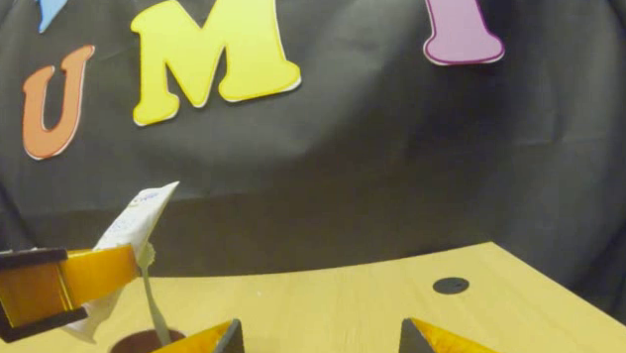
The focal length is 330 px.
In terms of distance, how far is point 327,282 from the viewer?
1.561 ft

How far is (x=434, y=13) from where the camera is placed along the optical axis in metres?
0.431

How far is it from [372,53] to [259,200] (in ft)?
1.114

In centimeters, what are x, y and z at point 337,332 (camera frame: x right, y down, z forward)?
(2.6, 20.1, 32.0)

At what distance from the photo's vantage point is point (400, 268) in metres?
0.474

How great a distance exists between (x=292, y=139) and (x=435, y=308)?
1.175 feet

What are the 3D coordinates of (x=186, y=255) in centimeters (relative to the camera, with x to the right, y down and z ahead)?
(-25.0, 17.4, 57.2)

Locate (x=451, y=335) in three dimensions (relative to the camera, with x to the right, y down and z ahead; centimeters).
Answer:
(6.0, 7.8, 11.2)

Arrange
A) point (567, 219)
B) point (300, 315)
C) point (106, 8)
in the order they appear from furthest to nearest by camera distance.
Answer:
1. point (106, 8)
2. point (567, 219)
3. point (300, 315)

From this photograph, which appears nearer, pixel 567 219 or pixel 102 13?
pixel 567 219

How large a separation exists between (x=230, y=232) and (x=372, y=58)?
1.377 ft

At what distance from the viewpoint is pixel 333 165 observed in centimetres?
51.2

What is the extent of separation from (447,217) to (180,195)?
480 millimetres

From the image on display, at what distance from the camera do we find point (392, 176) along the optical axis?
1.648ft

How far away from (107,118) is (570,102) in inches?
35.52

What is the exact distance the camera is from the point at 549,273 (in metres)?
0.470

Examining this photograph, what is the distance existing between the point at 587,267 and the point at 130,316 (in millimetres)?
864

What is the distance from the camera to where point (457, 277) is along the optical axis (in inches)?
15.80

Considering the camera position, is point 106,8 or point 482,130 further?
point 106,8

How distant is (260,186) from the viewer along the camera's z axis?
0.534 meters

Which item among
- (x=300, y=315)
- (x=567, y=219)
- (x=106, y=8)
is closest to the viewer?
(x=300, y=315)

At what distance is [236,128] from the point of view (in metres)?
0.528
